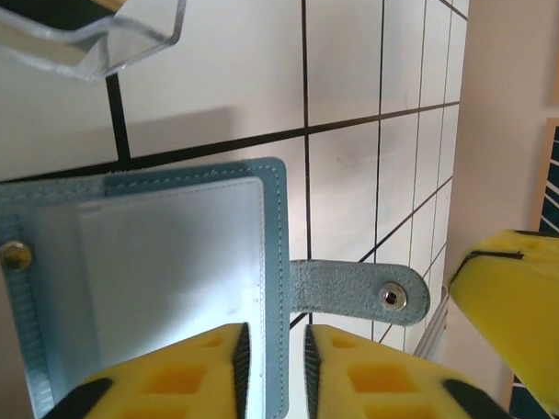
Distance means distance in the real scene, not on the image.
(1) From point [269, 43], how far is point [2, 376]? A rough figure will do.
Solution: About 14 cm.
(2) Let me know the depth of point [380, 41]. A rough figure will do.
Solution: About 24 cm from the camera.
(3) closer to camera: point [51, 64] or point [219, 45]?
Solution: The nearer one is point [51, 64].
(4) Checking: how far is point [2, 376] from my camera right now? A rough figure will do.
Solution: The camera is 8 cm from point [2, 376].
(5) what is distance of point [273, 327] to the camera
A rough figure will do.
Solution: Close to 12 cm.
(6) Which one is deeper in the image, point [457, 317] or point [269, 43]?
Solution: Point [457, 317] is the farther one.
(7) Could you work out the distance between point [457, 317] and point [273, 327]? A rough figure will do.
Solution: Roughly 62 cm in a straight line.
